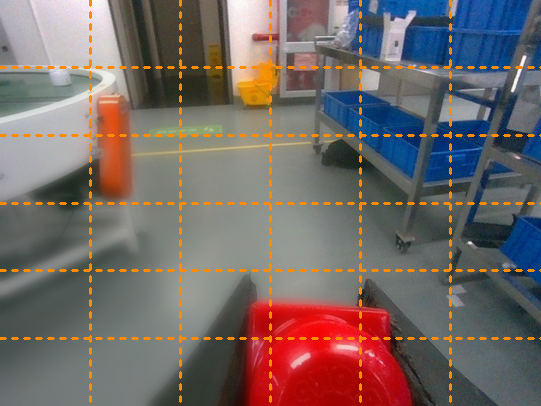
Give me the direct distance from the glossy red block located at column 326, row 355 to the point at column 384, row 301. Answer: 3 cm.
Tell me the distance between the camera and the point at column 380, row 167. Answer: 191 cm.
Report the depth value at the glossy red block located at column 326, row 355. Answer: 6 cm.
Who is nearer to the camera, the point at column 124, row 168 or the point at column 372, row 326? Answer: The point at column 372, row 326.
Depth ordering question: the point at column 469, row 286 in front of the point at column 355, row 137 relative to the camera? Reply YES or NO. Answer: YES.
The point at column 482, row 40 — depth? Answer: 147 cm.
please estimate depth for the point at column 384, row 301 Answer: 9 cm.
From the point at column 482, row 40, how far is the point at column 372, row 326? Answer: 183 cm.
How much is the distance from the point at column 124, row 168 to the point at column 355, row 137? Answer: 145 cm.
